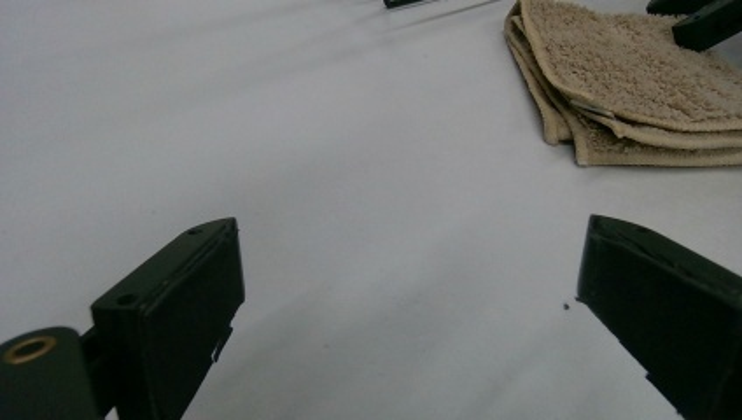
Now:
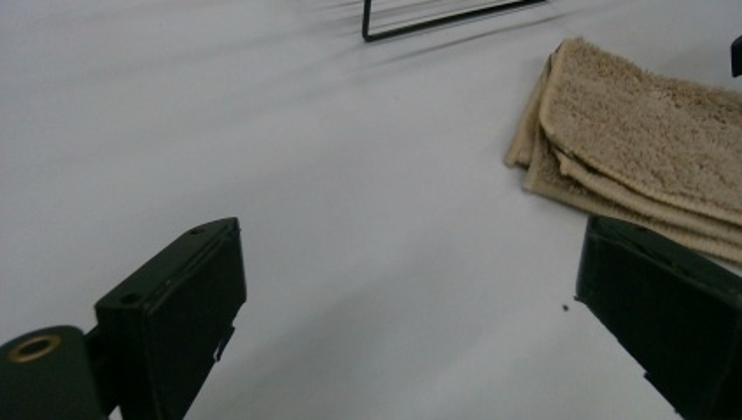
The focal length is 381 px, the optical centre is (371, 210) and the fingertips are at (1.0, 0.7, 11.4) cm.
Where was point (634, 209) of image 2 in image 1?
[681, 147]
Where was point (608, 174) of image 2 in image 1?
[647, 122]
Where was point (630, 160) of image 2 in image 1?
[648, 100]
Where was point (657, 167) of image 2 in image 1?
[670, 99]
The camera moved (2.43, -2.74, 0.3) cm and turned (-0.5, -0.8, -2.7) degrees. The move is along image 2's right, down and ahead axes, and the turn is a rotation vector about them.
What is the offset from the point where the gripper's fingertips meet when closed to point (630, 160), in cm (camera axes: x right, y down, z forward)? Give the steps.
Same point in image 1: (648, 100)
Lens distortion: small
Without the rotation = (648, 100) rotated by (0.5, 0.8, 2.7) degrees = (662, 109)
Parallax in y = 109 - 160 = -51 px
Pixels from centre = 109 - 210 = -101 px
Depth = (focal length * move down - pixels from centre * move ahead) / parallax = (381 * (-2.74) - (-101) * 0.3) / (-51) = (-1043.94 - (-30.3)) / (-51) = -1013.64 / (-51) = 19.9 cm
Right of the camera = (x - centre x) * depth / focal length = (630 - 371) * 19.9 / 381 = 13.5 cm
Down from the camera = (y - centre y) * depth / focal length = (160 - 210) * 19.9 / 381 = -2.6 cm
Offset = (right, down, depth) - fingertips = (13.5, -2.6, 19.9) - (1.0, 0.7, 11.4) = (12.5, -3.3, 8.5) cm
Between the fingers? no
